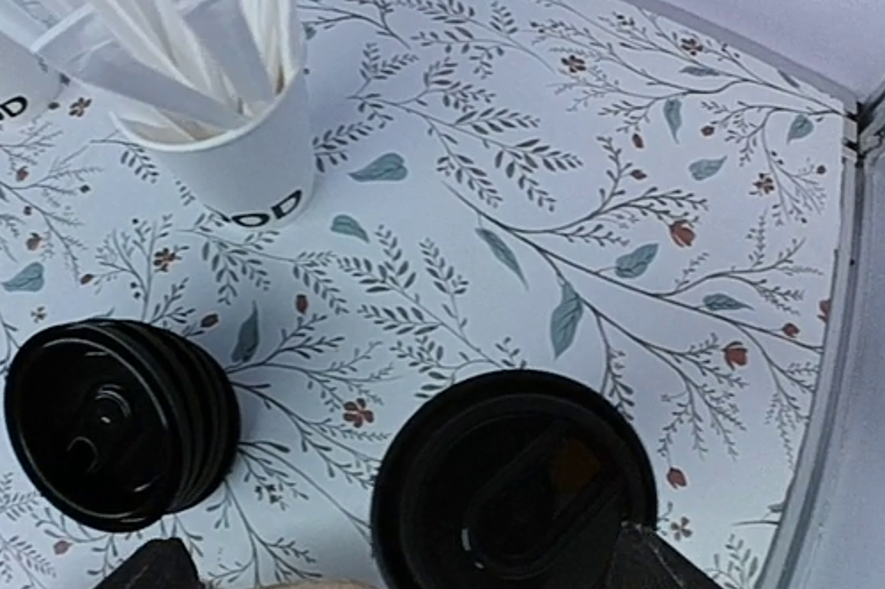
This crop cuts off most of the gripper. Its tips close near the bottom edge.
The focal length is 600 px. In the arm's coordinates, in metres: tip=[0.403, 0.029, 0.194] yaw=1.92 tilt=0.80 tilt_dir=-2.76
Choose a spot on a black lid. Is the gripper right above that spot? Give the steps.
Black lid: pixel (512, 480)
Going straight down, the gripper lands at: (404, 536)
Offset right in the picture ≈ 0.031 m
Offset up in the picture ≈ 0.015 m
Picture right, in the arm's axes = (cos(yaw), sin(yaw)) = (cos(1.92), sin(1.92)) = (-0.342, 0.940)
Picture up, in the arm's axes = (-sin(yaw), cos(yaw)) = (-0.940, -0.342)
Move = offset right * picture right + offset up * picture up = 0.031 * (-0.342, 0.940) + 0.015 * (-0.940, -0.342) = (-0.025, 0.024) m
Target = tip + move = (0.403, 0.029) + (-0.025, 0.024) = (0.378, 0.053) m
Length of the move = sqrt((-0.025)^2 + 0.024^2) = 0.035 m
Lined up (within 0.02 m)? 0.035 >= 0.02, so no
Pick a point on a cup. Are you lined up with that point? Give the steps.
Cup: pixel (252, 174)
Going straight down, the gripper lands at: (404, 536)
Offset right in the picture ≈ -0.063 m
Offset up in the picture ≈ 0.143 m
Picture right, in the arm's axes = (cos(yaw), sin(yaw)) = (cos(1.92), sin(1.92)) = (-0.342, 0.940)
Picture up, in the arm's axes = (-sin(yaw), cos(yaw)) = (-0.940, -0.342)
Move = offset right * picture right + offset up * picture up = -0.063 * (-0.342, 0.940) + 0.143 * (-0.940, -0.342) = (-0.113, -0.108) m
Target = tip + move = (0.403, 0.029) + (-0.113, -0.108) = (0.290, -0.079) m
Length of the move = sqrt((-0.113)^2 + (-0.108)^2) = 0.156 m
Lined up (within 0.02 m)? 0.156 >= 0.02, so no
